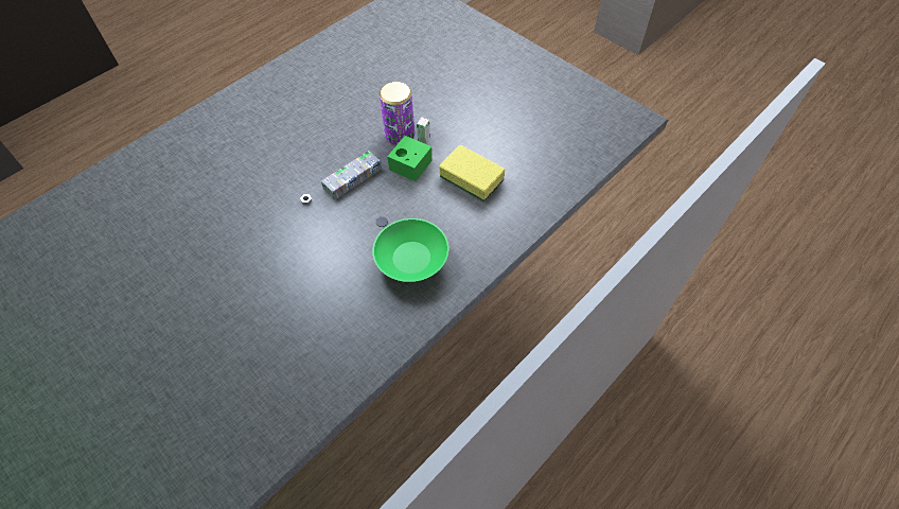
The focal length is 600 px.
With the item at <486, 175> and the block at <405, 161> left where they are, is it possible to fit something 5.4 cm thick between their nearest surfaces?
nope
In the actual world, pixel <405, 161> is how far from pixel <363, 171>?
8.9 cm
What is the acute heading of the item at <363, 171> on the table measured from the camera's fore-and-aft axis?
48 degrees
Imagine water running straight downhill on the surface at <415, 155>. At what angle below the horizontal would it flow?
1 degree
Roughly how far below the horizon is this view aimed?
57 degrees
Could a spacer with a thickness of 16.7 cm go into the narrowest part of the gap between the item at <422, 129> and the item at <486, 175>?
nope
